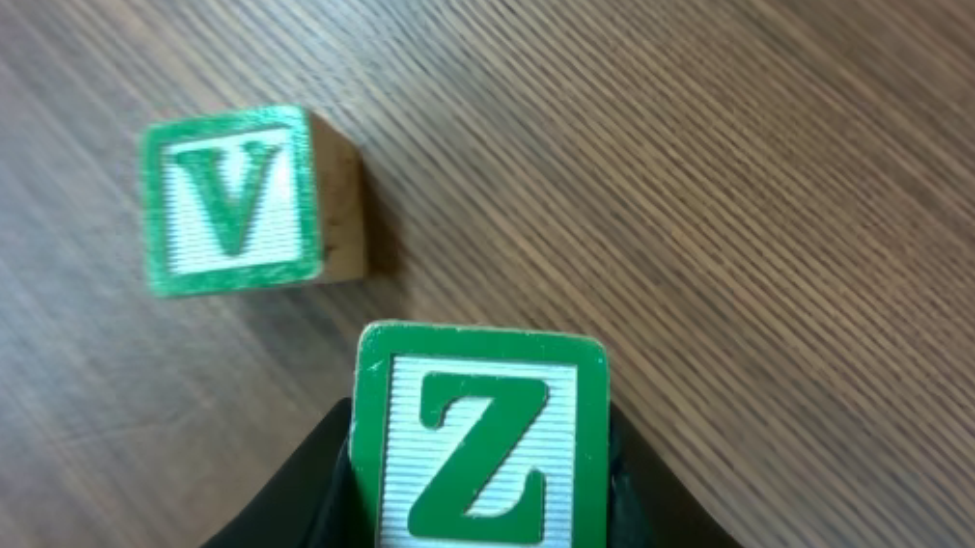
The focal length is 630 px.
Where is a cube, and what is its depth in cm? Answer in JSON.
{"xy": [251, 182], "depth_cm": 10.5}
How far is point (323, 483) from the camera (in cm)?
6.7
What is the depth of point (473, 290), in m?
0.13
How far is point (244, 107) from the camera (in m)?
0.14
